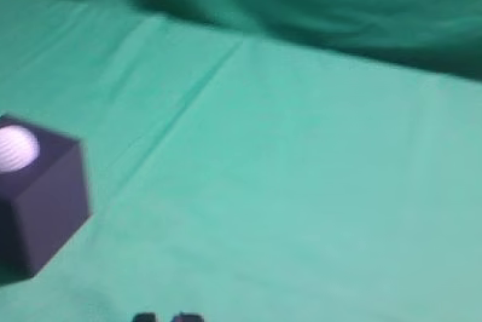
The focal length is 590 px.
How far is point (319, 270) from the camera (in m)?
0.468
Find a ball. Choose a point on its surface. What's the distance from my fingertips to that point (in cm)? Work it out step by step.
Where the fingertips would meet: pixel (162, 308), depth ≈ 12.1 cm
Ball: pixel (11, 148), depth ≈ 44.3 cm
Ahead = object depth - fingertip depth = 44.3 - 12.1 = 32.2 cm
Right of the fingertips ≈ -11.6 cm
Down from the fingertips ≈ -5.2 cm
Distance = √(ahead² + right² + down²) = √(32.2² + (-11.6)² + (-5.2)²) = 34.6 cm
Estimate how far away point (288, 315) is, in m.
0.436
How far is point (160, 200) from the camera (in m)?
0.537
